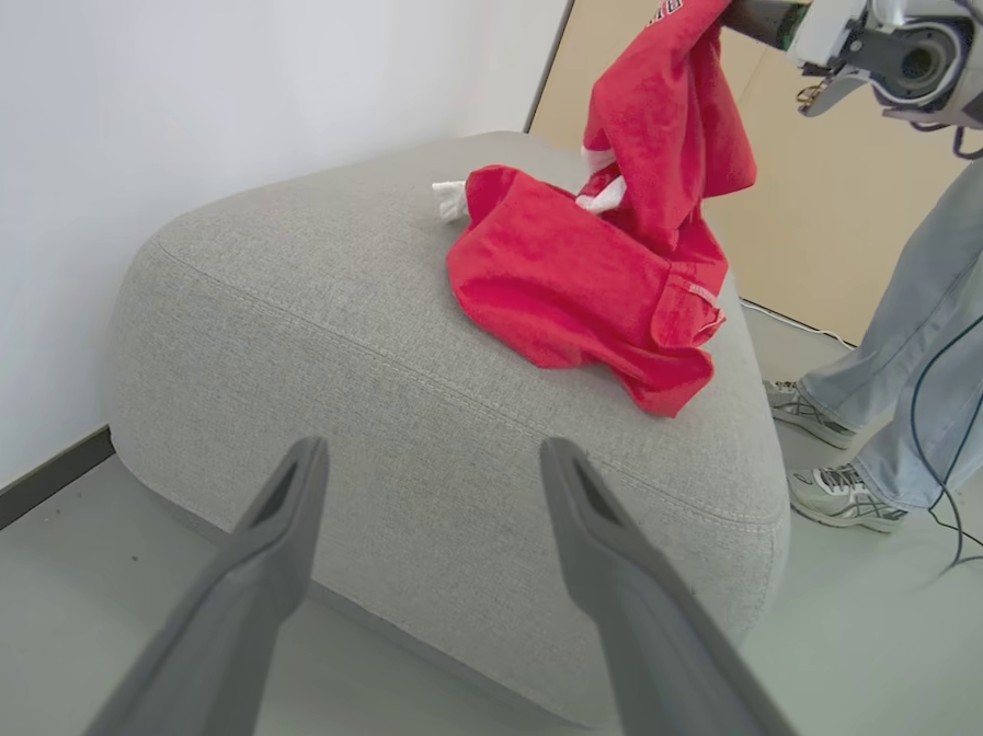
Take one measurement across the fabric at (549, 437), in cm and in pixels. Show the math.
Physical size ≈ 49.5 cm
Edges: (187, 214), (779, 578)
Size in pixels = √((779 - 187)² + (578 - 214)²) = 695 px
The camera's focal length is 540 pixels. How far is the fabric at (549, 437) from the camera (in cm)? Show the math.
Depth = focal length × physical size / size in pixels = 540 × 49.5 / 695 = 38.5 cm
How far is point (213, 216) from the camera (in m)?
0.416
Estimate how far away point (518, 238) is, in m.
0.351
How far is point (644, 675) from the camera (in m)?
0.063
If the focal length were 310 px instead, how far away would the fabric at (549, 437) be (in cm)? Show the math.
Depth = focal length × physical size / size in pixels = 310 × 49.5 / 695 = 22.1 cm
